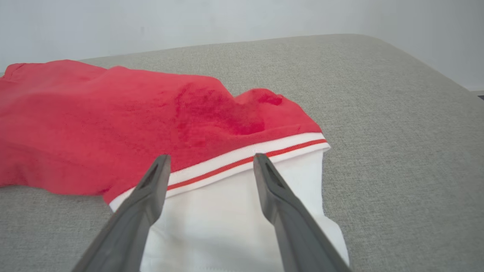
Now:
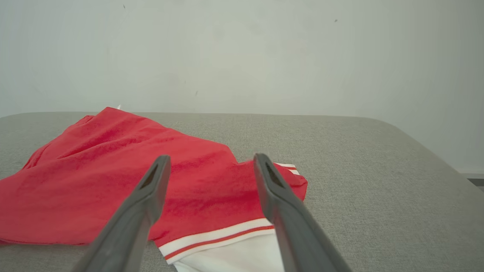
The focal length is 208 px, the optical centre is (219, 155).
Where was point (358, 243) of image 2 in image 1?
[353, 194]
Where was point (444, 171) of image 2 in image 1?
[449, 85]
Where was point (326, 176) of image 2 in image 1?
[305, 106]
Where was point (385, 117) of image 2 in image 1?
[369, 34]
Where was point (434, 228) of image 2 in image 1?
[450, 159]
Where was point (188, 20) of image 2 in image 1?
out of view
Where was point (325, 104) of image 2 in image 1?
[300, 25]
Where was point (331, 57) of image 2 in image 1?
out of view
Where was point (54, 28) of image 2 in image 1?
out of view
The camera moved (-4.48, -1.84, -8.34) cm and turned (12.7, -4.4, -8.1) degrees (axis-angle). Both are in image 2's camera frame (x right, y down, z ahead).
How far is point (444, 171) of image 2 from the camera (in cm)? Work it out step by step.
In image 1: (449, 85)
Lens distortion: too large to triangulate
Estimated depth ≈ 31.8 cm
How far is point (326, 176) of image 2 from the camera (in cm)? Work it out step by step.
In image 1: (305, 106)
Lens distortion: small
Without the rotation = (305, 106) rotated by (-12.7, 4.4, 8.1) degrees = (325, 166)
Disparity in y = 166 - 176 = -10 px
Pixels from centre = 166 - 155 = 11 px
Depth = (focal length * move down - pixels from centre * move ahead) / disparity = (208 * (-1.84) - 11 * (-8.34)) / (-10) = (-382.72 - (-91.74)) / (-10) = -290.98 / (-10) = 29.1 cm
